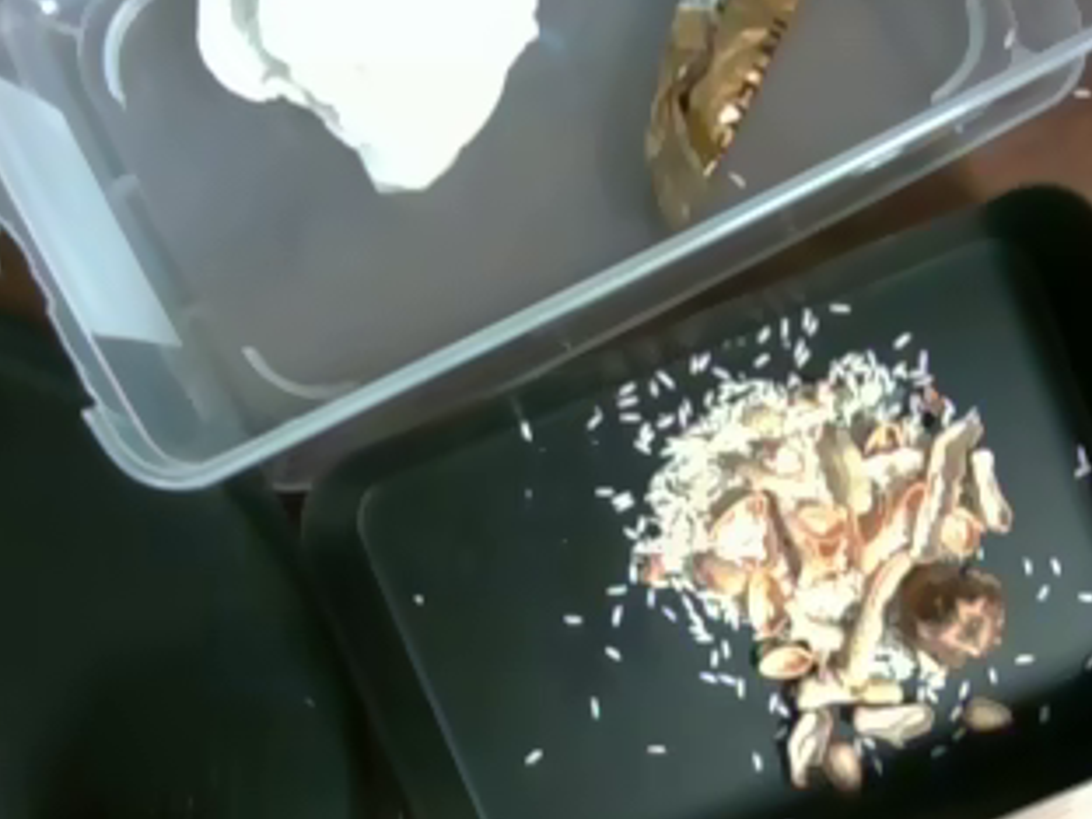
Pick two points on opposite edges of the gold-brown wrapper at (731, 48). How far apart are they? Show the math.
Physical size ≈ 3.3 cm
Edge pixels: (674, 22), (766, 64)
Size in the image = √((766 - 674)² + (64 - 22)²) = 101 px
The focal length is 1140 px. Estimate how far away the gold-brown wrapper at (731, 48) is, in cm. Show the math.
Depth = focal length · physical size / size in the image = 1140 · 3.3 / 101 = 37.2 cm
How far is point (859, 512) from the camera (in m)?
0.388
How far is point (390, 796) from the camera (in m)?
0.390
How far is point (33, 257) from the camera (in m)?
0.284
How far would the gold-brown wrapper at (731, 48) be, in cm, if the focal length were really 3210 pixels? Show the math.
Depth = focal length · physical size / size in the image = 3210 · 3.3 / 101 = 104.9 cm
